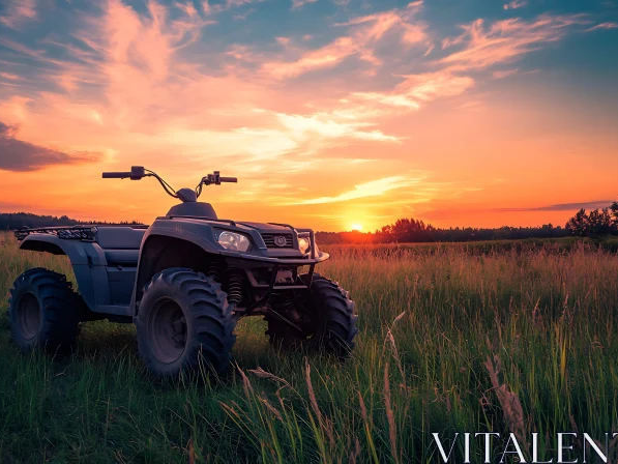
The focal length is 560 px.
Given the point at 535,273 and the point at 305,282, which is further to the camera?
the point at 535,273

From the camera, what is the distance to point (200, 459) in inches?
107

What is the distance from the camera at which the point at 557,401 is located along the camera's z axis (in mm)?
2896

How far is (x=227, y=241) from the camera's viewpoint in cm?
430

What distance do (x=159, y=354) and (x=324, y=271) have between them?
662 centimetres

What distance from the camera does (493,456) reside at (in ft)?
8.81

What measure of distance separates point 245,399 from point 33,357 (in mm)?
2439

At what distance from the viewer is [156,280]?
14.1 feet

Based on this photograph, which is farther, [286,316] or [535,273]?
[535,273]

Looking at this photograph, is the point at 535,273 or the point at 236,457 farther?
the point at 535,273

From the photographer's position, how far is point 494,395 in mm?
3339

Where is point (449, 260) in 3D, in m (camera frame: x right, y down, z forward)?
(2.88, 0.59, 11.65)

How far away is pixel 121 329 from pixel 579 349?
16.6ft

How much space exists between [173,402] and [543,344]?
2.83m

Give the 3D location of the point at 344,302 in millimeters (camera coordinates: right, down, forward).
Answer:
(310, 629, 5014)

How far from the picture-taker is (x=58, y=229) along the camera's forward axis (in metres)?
5.92

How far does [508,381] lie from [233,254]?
2.03 metres

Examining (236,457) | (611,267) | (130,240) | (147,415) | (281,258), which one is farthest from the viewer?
(611,267)

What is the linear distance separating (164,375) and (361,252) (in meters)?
12.3

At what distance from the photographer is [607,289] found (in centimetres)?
748

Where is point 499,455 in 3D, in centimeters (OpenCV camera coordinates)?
(90, 105, 269)

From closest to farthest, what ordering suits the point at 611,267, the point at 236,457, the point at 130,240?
the point at 236,457
the point at 130,240
the point at 611,267

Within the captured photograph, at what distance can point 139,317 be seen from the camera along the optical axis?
4422 millimetres
